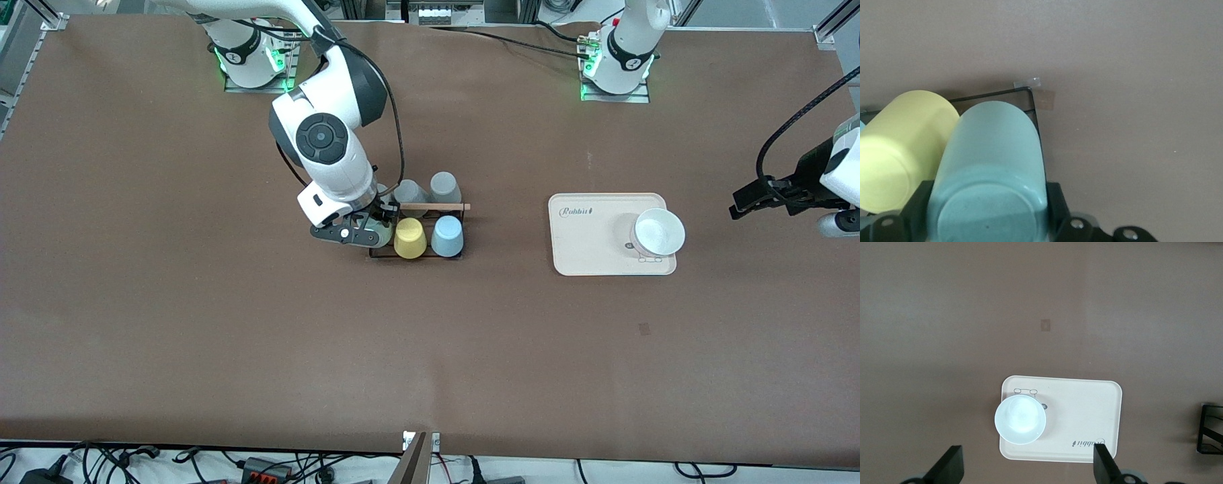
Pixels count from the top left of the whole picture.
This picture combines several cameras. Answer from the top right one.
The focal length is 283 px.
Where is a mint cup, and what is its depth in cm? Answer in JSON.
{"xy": [987, 187], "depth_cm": 11.9}
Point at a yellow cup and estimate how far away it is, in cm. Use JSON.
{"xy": [896, 150], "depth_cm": 17.9}
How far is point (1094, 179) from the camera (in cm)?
34.8
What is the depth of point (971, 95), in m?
0.332
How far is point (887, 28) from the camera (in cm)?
32.1
